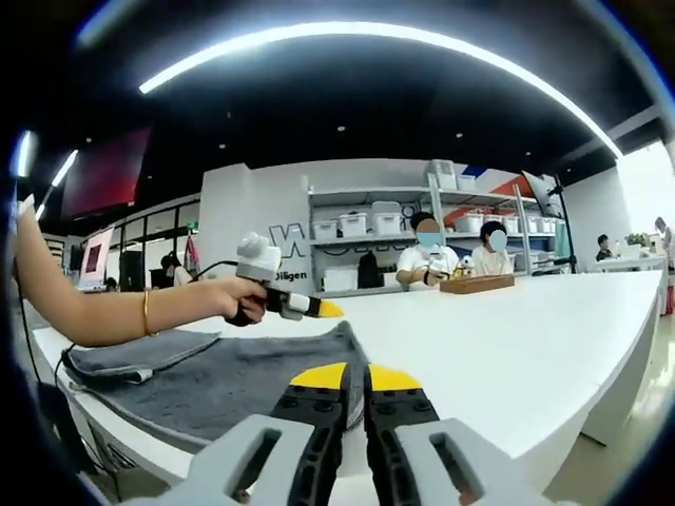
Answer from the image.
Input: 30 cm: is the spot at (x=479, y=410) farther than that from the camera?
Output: no
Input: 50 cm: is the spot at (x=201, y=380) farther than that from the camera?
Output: no
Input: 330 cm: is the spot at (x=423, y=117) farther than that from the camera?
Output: no
